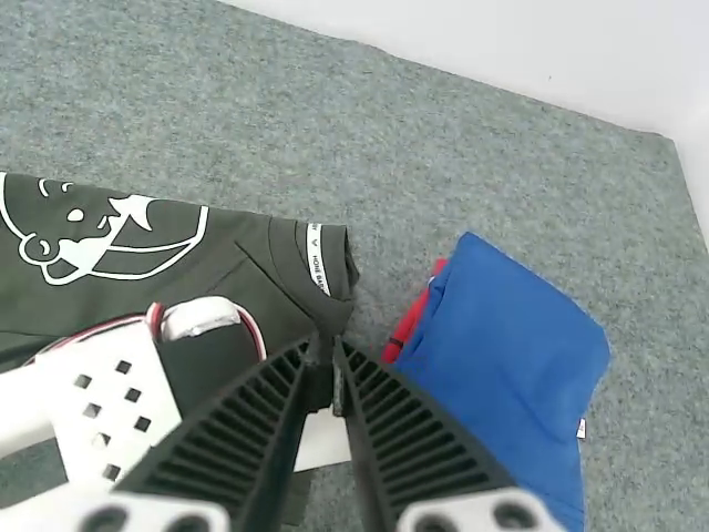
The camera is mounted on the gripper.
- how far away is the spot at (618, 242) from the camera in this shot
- About 49.9 centimeters
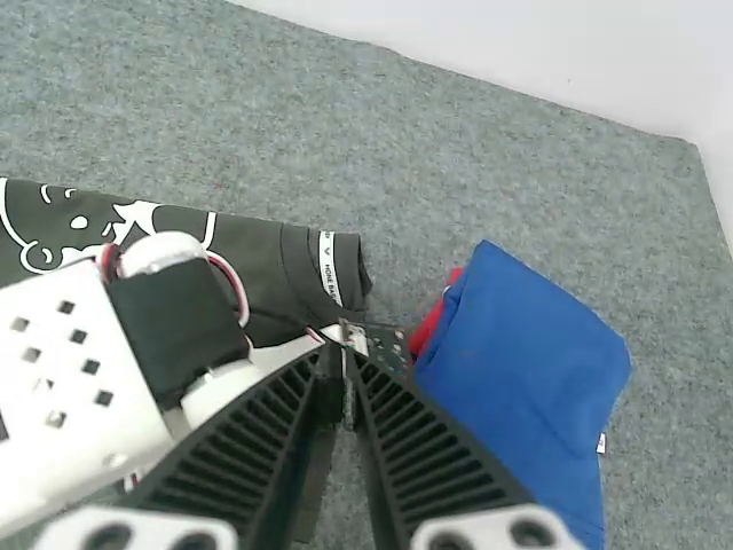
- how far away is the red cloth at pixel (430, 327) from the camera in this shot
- About 37.2 centimeters
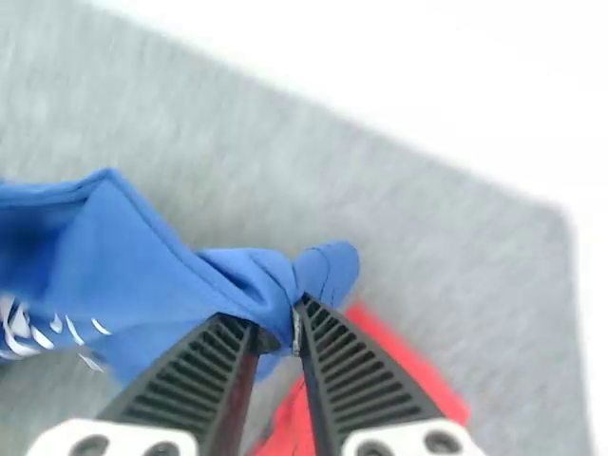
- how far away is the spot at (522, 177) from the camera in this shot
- About 54.6 centimeters
